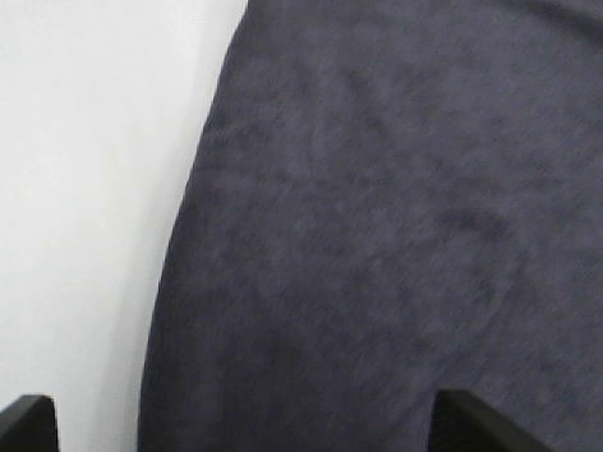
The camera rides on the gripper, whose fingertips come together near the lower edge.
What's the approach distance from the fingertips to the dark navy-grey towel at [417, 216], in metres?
0.180 metres.
